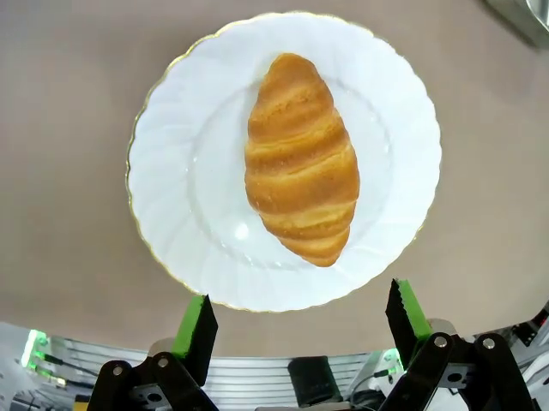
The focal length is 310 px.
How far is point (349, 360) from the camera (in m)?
0.58
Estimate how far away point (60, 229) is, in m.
0.20
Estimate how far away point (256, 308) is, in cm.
25.0
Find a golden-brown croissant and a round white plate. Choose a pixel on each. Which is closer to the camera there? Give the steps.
Golden-brown croissant: at (300, 157), depth ≈ 16.5 cm
Round white plate: at (189, 170), depth ≈ 18.9 cm
Comparison: 16.5 < 18.9
Answer: golden-brown croissant
